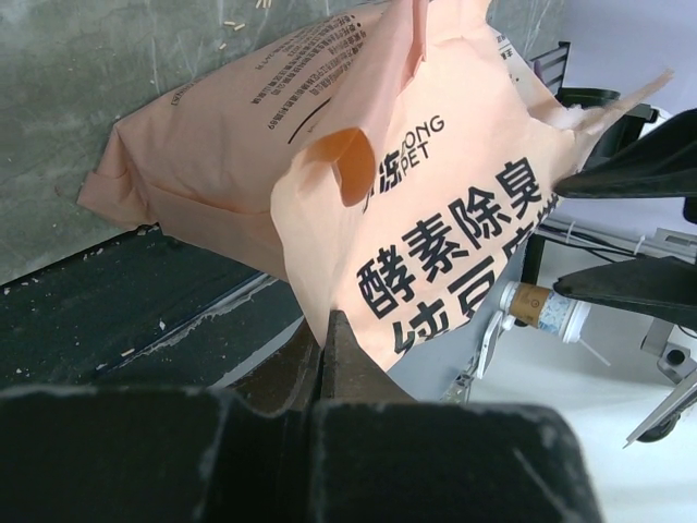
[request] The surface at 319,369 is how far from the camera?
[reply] 3.6 inches from the camera.
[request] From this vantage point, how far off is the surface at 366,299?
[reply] Roughly 6.2 inches.
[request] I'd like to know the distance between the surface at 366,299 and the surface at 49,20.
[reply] I get 6.2 inches.
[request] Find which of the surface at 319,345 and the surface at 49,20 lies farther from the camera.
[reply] The surface at 49,20 is further.
